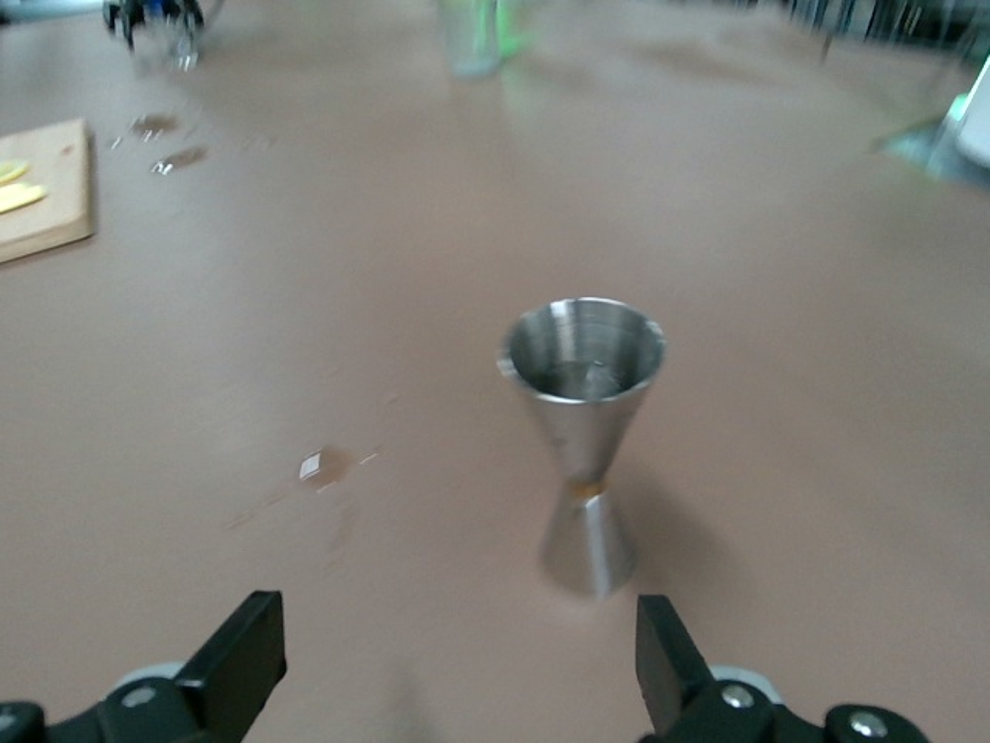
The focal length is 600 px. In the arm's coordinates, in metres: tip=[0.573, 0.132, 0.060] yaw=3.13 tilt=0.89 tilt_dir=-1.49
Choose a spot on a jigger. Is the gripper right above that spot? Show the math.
Jigger: at (585, 440)
Going straight down, the gripper lands at: (495, 691)
Offset right in the picture ≈ 0.040 m
Offset up in the picture ≈ 0.063 m
Picture right, in the arm's axes = (cos(yaw), sin(yaw)) = (cos(3.13), sin(3.13)) = (-1.000, 0.012)
Picture up, in the arm's axes = (-sin(yaw), cos(yaw)) = (-0.012, -1.000)
Move = offset right × picture right + offset up × picture up = 0.040 × (-1.000, 0.012) + 0.063 × (-0.012, -1.000) = (-0.041, -0.063) m
Goal = tip + move = (0.573, 0.132) + (-0.041, -0.063) = (0.532, 0.069) m
Length of the move = √((-0.041)² + (-0.063)²) = 0.075 m
Lined up (within 0.02 m)? 0.075 ≥ 0.02, so no
